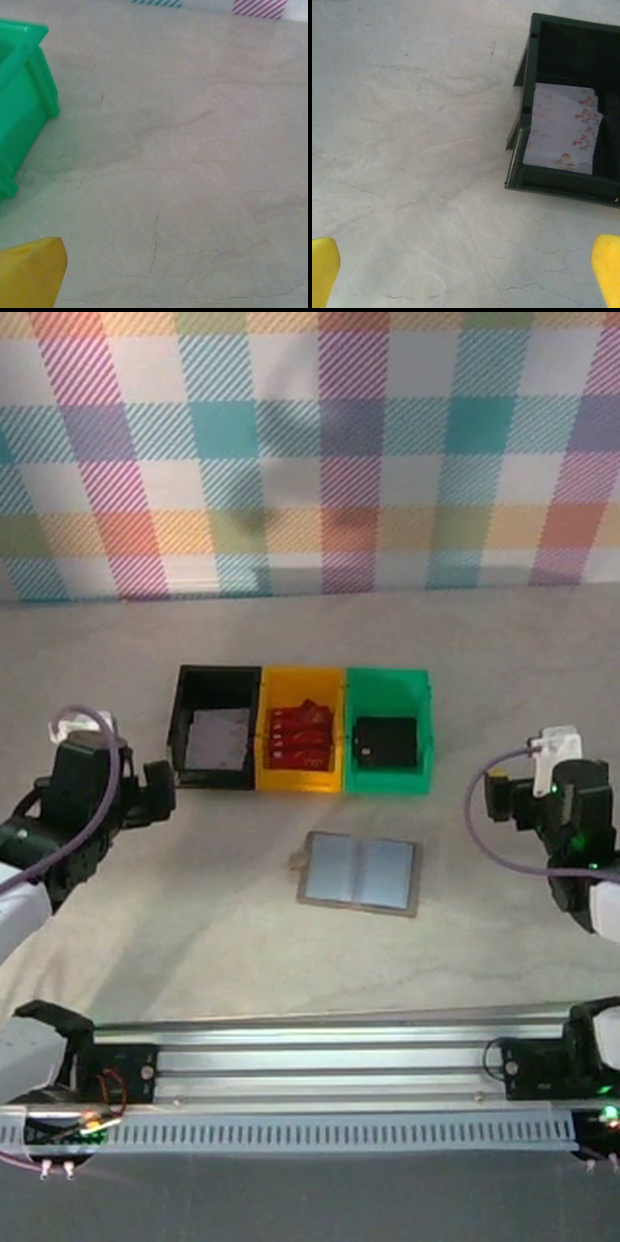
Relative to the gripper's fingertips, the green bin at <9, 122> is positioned 13.5 cm left, 1.1 cm up and 11.1 cm forward.
